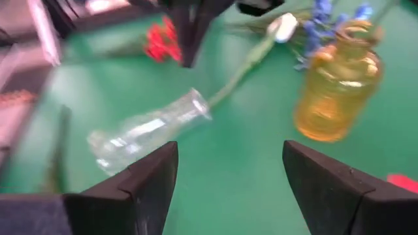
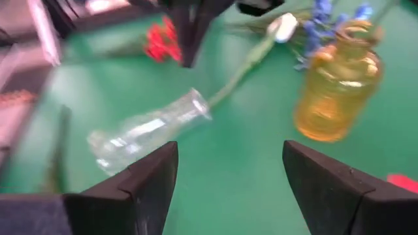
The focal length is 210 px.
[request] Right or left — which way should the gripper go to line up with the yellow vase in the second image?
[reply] Right
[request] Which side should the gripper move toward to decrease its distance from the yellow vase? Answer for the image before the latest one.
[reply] Right
